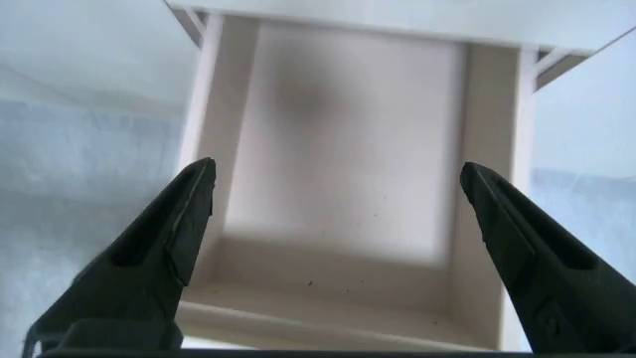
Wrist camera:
[request] Locate the drawer with one point. If it isn't there, say "absent".
[reply] [338, 129]
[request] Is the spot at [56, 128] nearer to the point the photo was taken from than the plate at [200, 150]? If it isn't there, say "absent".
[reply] absent
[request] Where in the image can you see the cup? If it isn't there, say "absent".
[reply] absent
